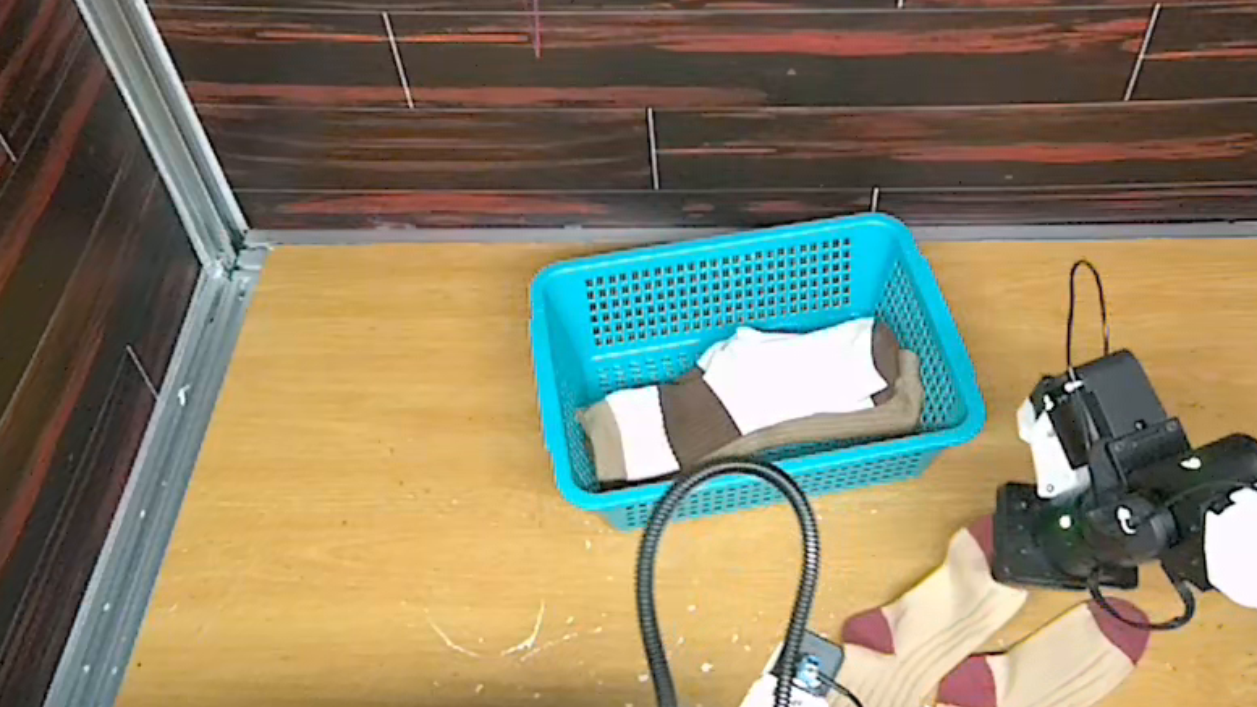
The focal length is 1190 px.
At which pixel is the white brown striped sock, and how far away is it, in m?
(775, 374), 1.051 m
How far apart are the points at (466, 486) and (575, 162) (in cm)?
34.0
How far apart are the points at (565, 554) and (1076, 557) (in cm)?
43.6
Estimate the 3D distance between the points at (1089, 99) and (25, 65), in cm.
90.8
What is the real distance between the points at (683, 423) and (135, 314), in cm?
53.5
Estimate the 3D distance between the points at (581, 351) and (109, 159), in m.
0.46
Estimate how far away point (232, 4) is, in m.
1.03
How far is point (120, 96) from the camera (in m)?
1.07
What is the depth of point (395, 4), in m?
1.02
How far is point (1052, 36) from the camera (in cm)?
105.7
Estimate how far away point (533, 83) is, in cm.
108.4
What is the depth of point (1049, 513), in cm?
78.4
